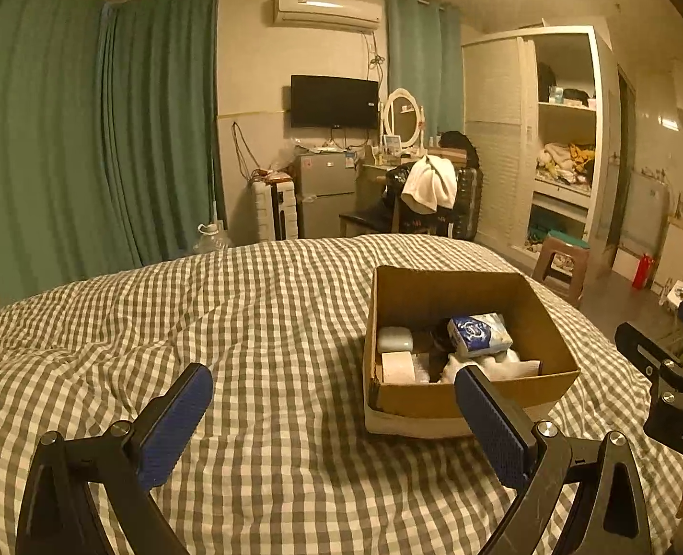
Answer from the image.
Is the surface at x=290, y=158 located more distant from the camera compared to the surface at x=144, y=276?
yes
dist the surface at x=203, y=442 to the surface at x=249, y=173? No need to be exact. Write numbers in words.
two hundred seventeen centimetres
Say the depth of the surface at x=336, y=433. No need to be exact. Write numbers in words.
twenty-eight centimetres
I'm wondering how far the surface at x=336, y=433 is from the surface at x=290, y=158. No need to be exact. Write numbers in words.
two hundred eighteen centimetres
Checking: how far is the surface at x=417, y=183 from my camera right now? No need to be exact. Write numbers in words.
one hundred thirty-one centimetres
